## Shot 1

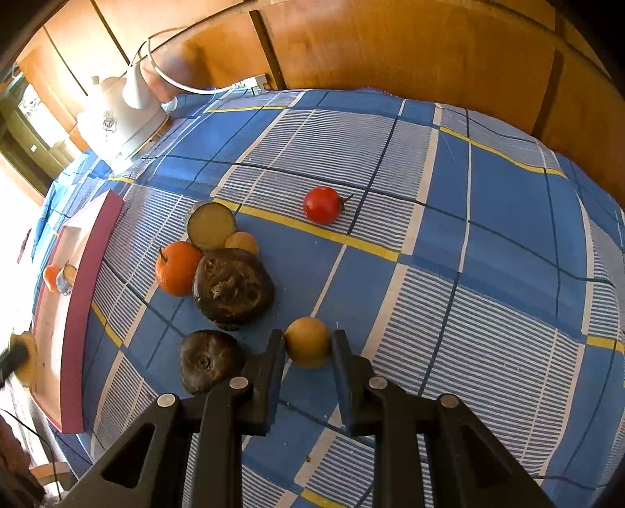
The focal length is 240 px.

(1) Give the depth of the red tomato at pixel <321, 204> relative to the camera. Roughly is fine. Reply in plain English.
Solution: 152 mm or so.
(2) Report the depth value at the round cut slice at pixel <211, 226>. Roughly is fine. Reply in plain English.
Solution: It's roughly 155 mm from the lens.
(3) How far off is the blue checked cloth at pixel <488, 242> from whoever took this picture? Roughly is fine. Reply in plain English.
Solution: I'd say 132 mm.
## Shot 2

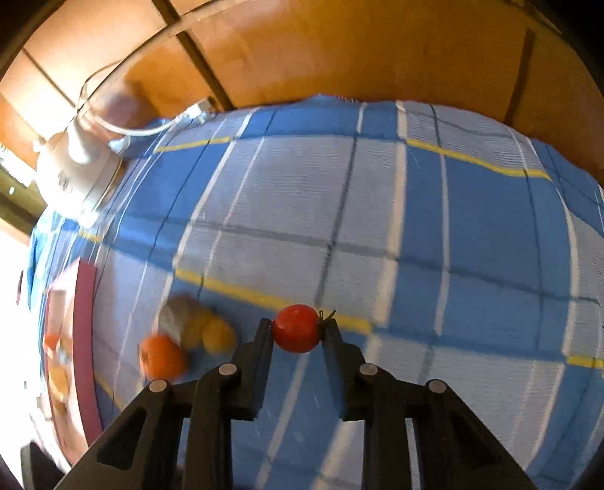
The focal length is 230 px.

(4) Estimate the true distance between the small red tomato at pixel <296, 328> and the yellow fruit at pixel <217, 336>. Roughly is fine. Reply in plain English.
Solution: Roughly 63 mm in a straight line.
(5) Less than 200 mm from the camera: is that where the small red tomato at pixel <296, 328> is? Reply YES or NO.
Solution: YES
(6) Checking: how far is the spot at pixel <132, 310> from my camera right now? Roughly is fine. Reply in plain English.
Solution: I'd say 186 mm.
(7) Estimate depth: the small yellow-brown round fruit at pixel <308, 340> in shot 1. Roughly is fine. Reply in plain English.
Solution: Roughly 115 mm from the viewpoint.
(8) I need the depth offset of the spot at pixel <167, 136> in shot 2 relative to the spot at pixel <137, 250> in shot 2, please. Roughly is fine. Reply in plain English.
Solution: 80 mm more distance.
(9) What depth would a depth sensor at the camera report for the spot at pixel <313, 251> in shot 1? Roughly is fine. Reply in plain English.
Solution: 159 mm.
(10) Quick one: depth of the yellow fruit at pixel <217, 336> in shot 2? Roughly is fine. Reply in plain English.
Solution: Somewhere near 139 mm.
